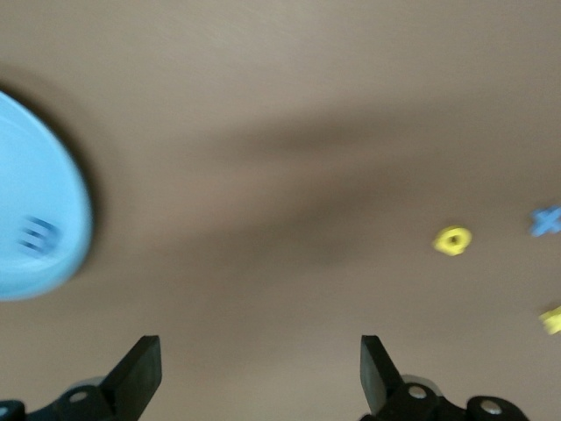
[INFO] more distant: point 475,69 or point 410,212: Point 410,212
[INFO] more distant: point 65,382 or point 75,188: Point 65,382
[INFO] more distant: point 324,224 or point 344,373: Point 344,373
[INFO] point 209,324 z-depth: 35.1 cm
[INFO] point-to-point distance point 75,188–point 344,373: 32.7 cm
[INFO] Distance (point 475,69, point 410,212): 12.5 cm
